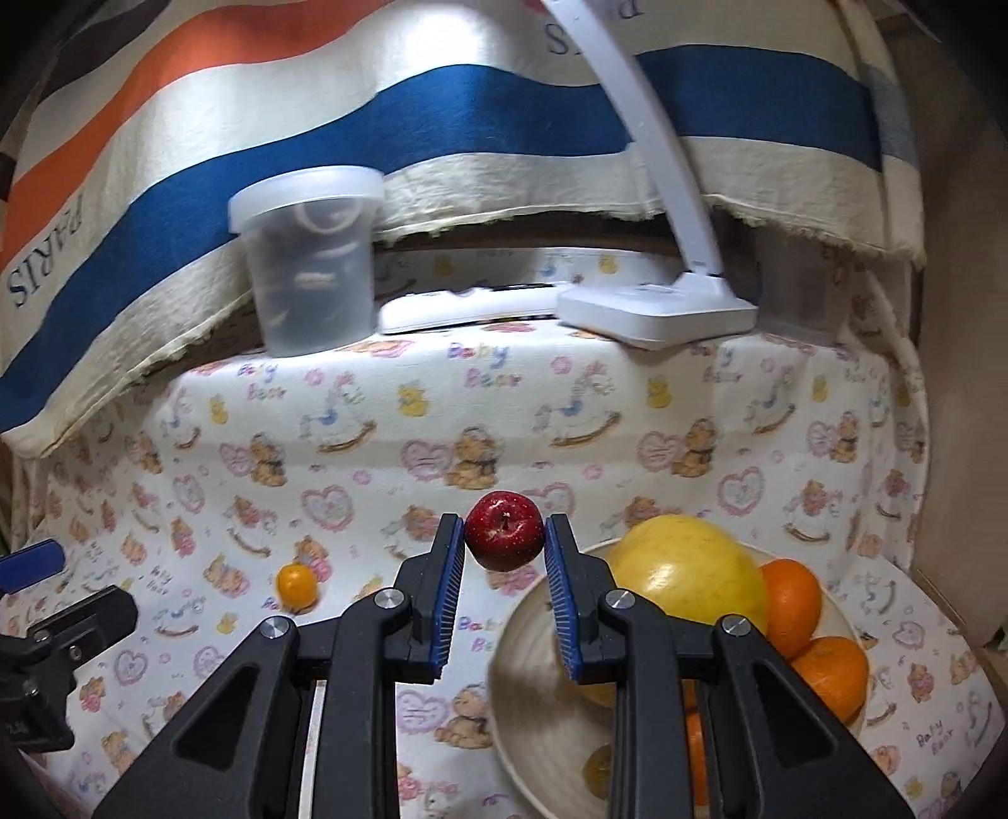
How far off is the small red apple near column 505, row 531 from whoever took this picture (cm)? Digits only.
12
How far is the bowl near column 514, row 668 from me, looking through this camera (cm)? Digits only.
16
